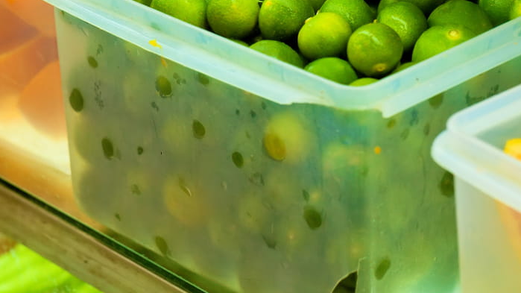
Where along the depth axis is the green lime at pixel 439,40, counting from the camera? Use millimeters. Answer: Looks like 699mm.
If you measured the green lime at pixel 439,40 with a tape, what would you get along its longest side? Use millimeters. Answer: Looks like 27mm.
